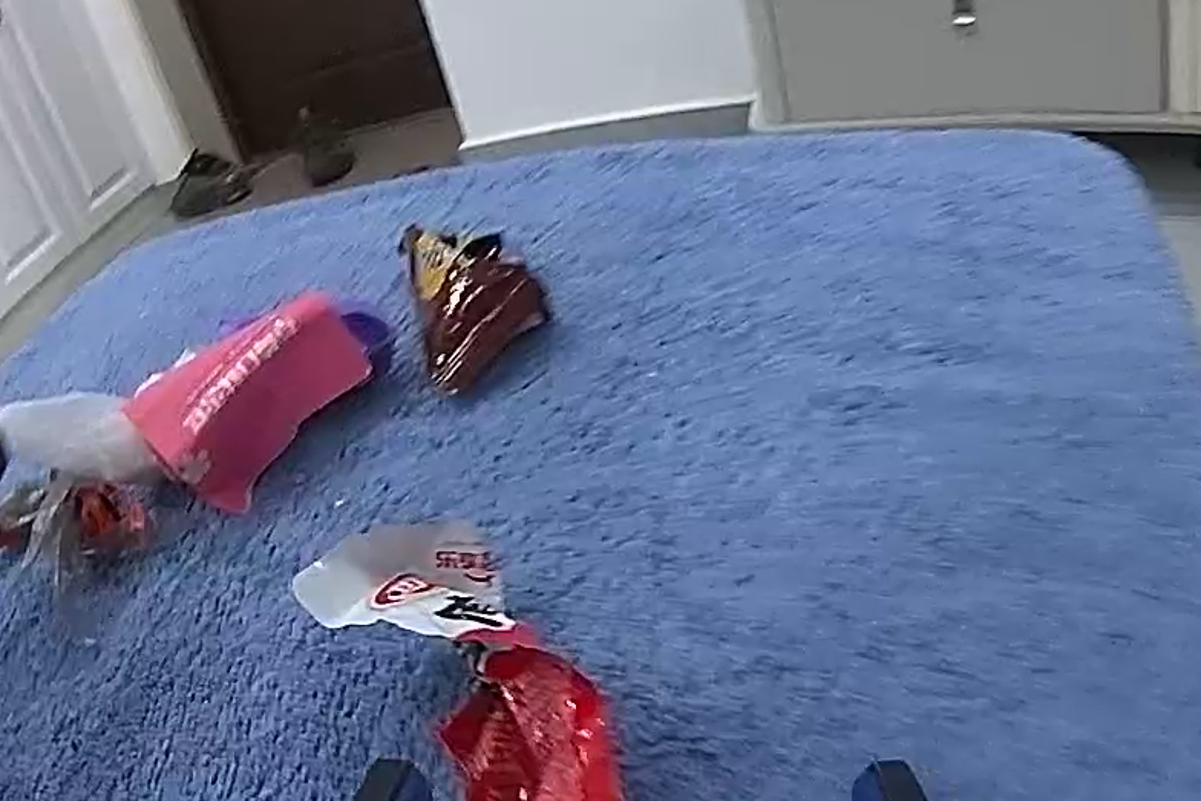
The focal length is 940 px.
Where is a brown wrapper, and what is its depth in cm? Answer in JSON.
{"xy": [481, 296], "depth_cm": 28.7}
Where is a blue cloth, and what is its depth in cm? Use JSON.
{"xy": [864, 455], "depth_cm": 22.9}
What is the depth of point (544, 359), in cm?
29.5
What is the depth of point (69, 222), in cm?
198.8
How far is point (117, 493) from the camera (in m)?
0.275
